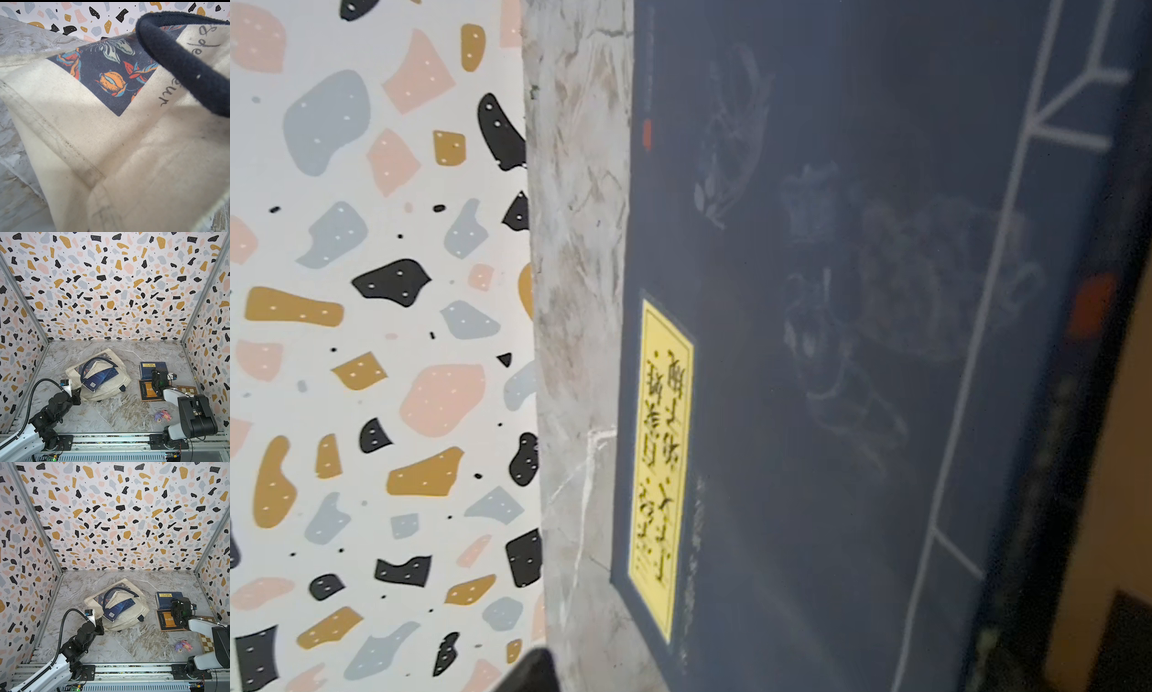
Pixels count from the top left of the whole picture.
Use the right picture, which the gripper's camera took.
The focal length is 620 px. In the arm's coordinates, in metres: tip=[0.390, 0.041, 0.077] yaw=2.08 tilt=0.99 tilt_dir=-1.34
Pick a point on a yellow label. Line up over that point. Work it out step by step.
Yellow label: pixel (659, 464)
Spot straight below the gripper: (858, 634)
Offset right in the image ≈ -0.078 m
Offset up in the image ≈ -0.001 m
Image right, in the arm's axes = (cos(yaw), sin(yaw)) = (cos(2.08), sin(2.08)) = (-0.487, 0.873)
Image up, in the arm's axes = (-sin(yaw), cos(yaw)) = (-0.873, -0.487)
Move = offset right × image right + offset up × image up = -0.078 × (-0.487, 0.873) + (-0.001) × (-0.873, -0.487) = (0.039, -0.068) m
Goal = tip + move = (0.390, 0.041) + (0.039, -0.068) = (0.429, -0.027) m
Length of the move = √(0.039² + (-0.068)²) = 0.078 m
Lined up to begin with (within 0.02 m)? 0.078 ≥ 0.02, so no
